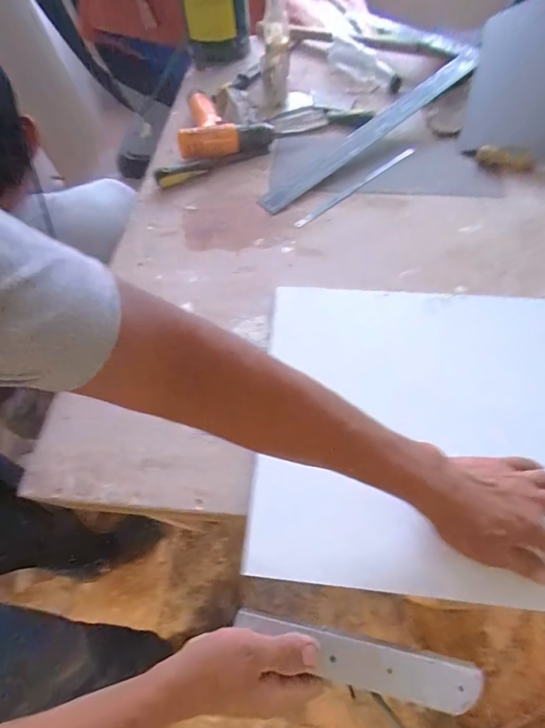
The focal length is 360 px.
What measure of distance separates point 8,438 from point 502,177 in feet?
4.56

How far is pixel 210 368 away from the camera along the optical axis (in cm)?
25.7

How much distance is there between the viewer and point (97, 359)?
20.5 centimetres

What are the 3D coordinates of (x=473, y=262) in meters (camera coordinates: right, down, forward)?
(0.331, -0.167, 0.590)

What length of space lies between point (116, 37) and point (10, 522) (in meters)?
1.59

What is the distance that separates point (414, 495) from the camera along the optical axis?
0.32 m

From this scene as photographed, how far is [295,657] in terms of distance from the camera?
310 mm

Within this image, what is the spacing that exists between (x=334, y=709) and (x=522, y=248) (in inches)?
44.54

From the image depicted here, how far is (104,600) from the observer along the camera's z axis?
1.04m

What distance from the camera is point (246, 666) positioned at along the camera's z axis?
1.006 feet

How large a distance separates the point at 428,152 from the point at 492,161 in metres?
0.12

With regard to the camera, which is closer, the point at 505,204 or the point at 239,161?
the point at 505,204

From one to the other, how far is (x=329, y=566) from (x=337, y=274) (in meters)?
0.42

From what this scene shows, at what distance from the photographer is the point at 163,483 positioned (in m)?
0.43

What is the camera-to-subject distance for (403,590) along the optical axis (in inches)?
13.64

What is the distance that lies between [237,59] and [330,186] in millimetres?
593

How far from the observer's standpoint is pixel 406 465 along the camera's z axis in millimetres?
315

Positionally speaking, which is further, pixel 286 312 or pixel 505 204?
pixel 505 204

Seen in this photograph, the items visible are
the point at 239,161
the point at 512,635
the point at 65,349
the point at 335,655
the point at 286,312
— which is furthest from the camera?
the point at 512,635

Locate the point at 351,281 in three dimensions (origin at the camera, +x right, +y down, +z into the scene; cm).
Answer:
(12.8, -13.5, 58.3)

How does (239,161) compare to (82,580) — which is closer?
(239,161)

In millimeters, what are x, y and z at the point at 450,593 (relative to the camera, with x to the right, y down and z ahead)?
(170, 219, 342)

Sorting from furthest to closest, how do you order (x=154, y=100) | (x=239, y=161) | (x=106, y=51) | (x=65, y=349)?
(x=154, y=100) → (x=106, y=51) → (x=239, y=161) → (x=65, y=349)
